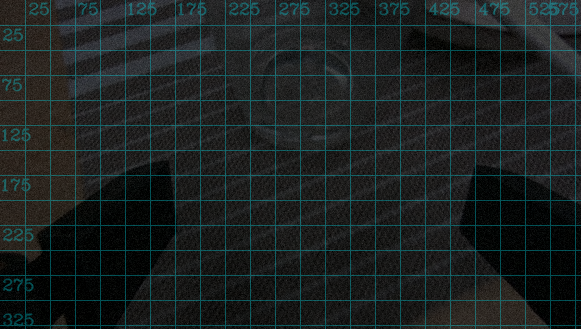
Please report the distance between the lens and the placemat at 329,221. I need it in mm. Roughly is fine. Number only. 125
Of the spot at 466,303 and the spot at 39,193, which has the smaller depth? spot at 466,303
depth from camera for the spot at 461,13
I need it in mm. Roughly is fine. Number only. 163
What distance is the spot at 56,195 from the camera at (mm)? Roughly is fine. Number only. 133
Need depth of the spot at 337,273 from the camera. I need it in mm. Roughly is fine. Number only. 117
